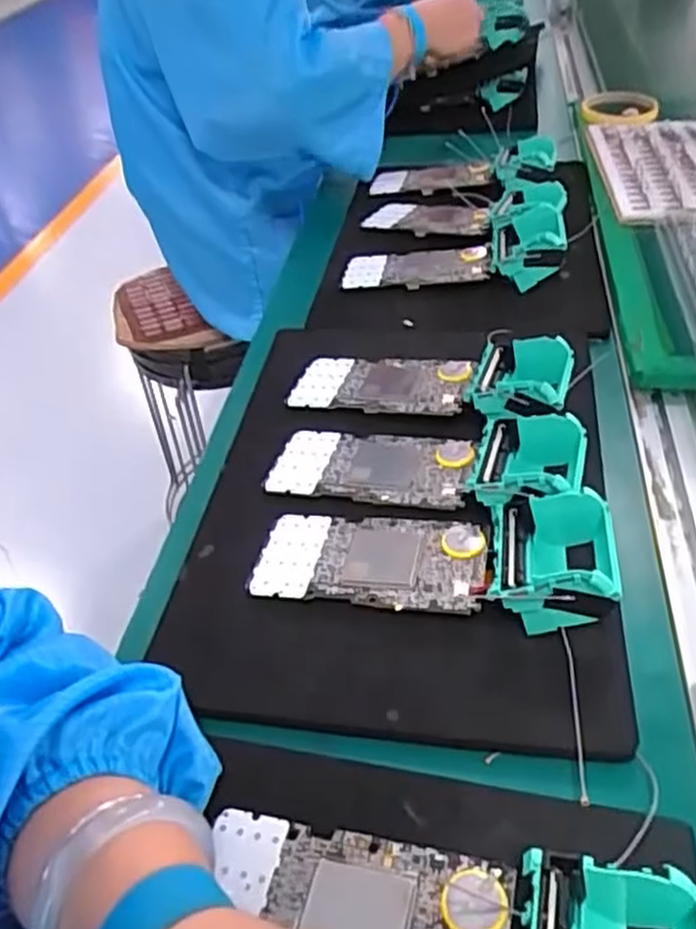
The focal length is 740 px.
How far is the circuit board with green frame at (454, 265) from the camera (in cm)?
64.9
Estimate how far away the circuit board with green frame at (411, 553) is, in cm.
40.1
